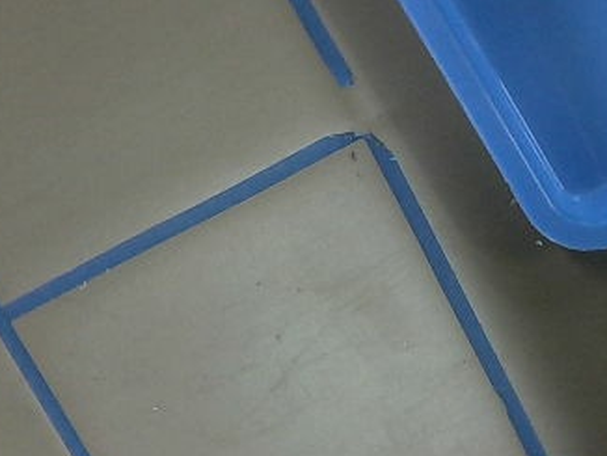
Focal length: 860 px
Estimate the distance that separates the surface at (324, 337) and the surface at (473, 373).
Answer:
As the crow flies, the surface at (324, 337) to the surface at (473, 373) is 4 inches.
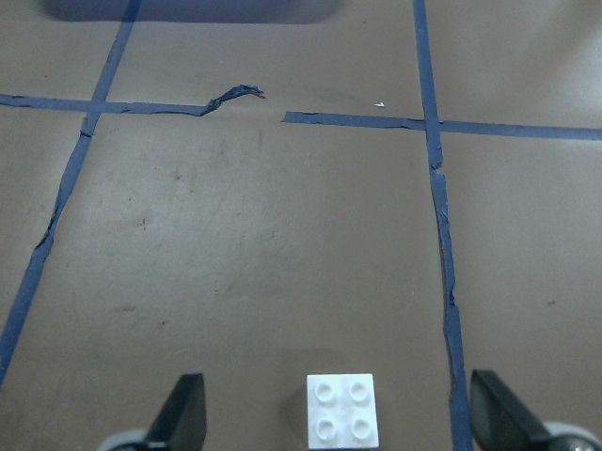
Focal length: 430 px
Estimate the distance that separates the surface at (499, 253) and the surface at (301, 343).
Answer:
As the crow flies, the surface at (499, 253) to the surface at (301, 343) is 5 inches.
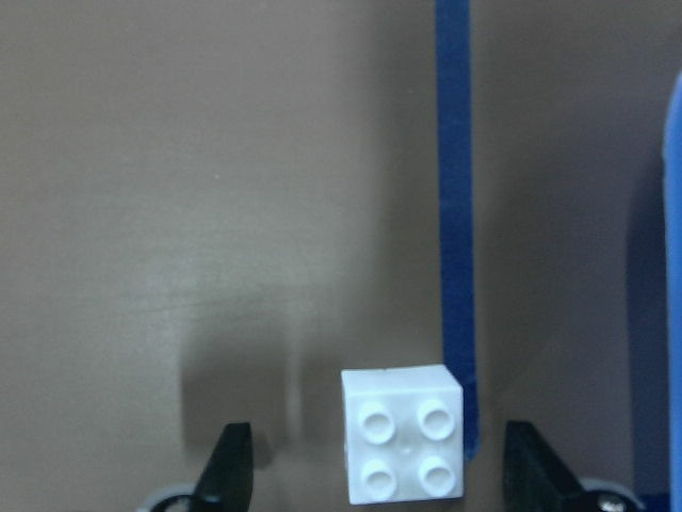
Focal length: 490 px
Estimate the distance that separates the surface at (457, 318) and the surface at (317, 314).
Answer:
As the crow flies, the surface at (457, 318) to the surface at (317, 314) is 2 inches.
